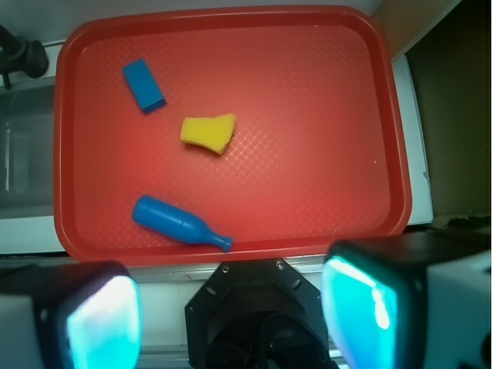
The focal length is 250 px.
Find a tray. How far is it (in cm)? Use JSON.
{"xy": [230, 20], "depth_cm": 29.5}
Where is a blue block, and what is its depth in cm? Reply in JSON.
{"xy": [144, 85], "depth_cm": 28.9}
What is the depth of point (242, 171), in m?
0.288
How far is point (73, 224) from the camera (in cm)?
28.2
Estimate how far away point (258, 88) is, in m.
0.297
